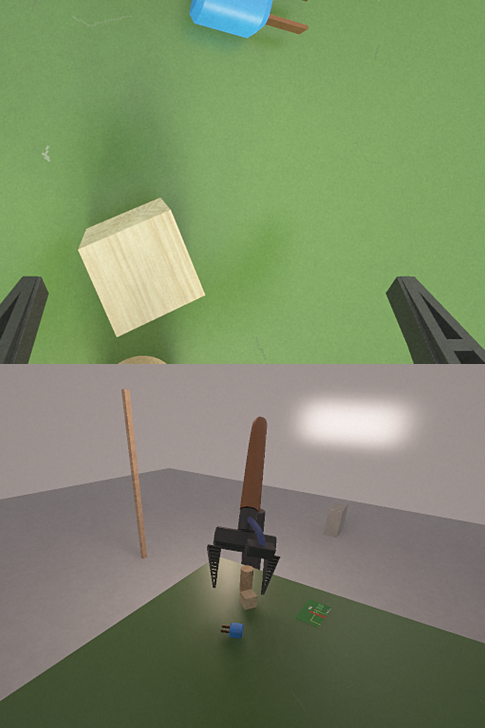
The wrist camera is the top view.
Prompt: Are you pointing at the plug located at [242, 0] closely enough that the miss is under 3 centimeters? Answer yes or no.
Response: no

